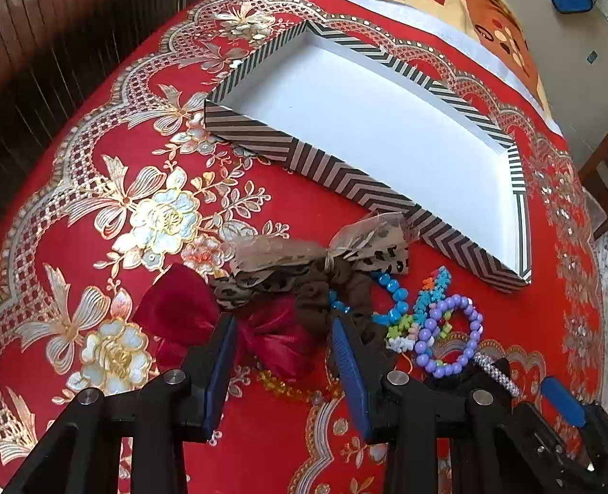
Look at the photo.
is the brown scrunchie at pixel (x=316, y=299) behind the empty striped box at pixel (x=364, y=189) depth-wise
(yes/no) no
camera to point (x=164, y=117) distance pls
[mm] 229 mm, roughly.
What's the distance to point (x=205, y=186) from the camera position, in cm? 21.1 cm or so.
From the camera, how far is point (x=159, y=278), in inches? Roughly 6.3 in from the viewpoint.
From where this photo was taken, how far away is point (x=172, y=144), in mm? 219 mm from the camera.
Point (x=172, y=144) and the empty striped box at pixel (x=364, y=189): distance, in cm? Estimated: 16.1 cm.
